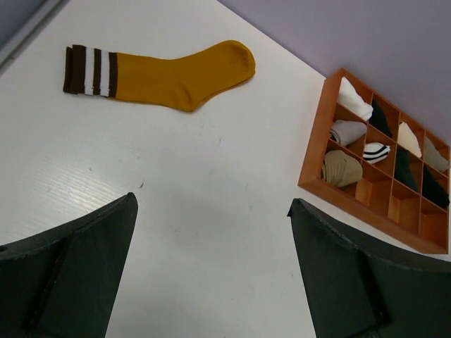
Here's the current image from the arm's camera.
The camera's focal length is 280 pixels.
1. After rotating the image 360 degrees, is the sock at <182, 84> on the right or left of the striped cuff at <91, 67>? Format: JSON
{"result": "right"}
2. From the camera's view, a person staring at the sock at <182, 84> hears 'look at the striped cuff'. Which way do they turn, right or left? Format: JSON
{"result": "left"}
